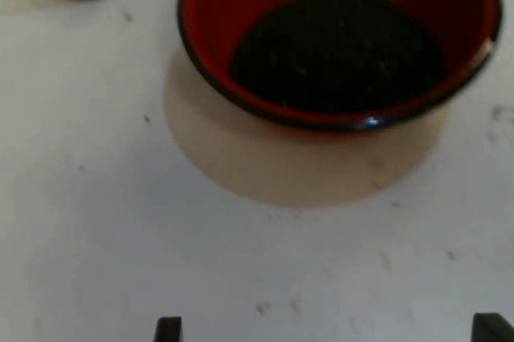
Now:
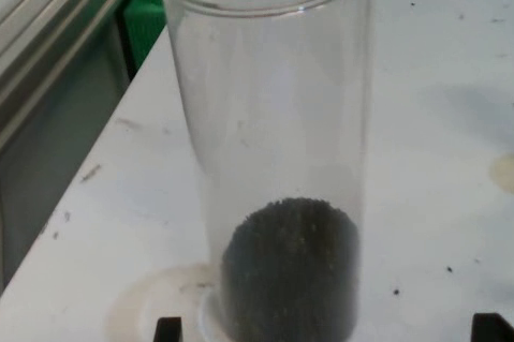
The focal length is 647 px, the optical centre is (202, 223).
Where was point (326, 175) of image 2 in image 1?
out of view
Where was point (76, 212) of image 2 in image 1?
out of view
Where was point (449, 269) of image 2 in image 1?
out of view
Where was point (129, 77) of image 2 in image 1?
out of view
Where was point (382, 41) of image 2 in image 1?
out of view
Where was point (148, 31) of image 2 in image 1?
out of view
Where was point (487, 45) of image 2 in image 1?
out of view
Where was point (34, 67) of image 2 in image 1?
out of view
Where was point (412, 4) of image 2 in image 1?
out of view
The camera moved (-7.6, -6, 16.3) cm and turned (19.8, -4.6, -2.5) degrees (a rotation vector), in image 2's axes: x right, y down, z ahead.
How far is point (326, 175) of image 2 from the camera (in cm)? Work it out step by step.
Match in image 1: out of view, so can't triangulate
Depth by eye ≈ 22.1 cm
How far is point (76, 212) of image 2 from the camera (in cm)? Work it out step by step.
Match in image 1: out of view, so can't triangulate
Depth by eye ≈ 37.3 cm
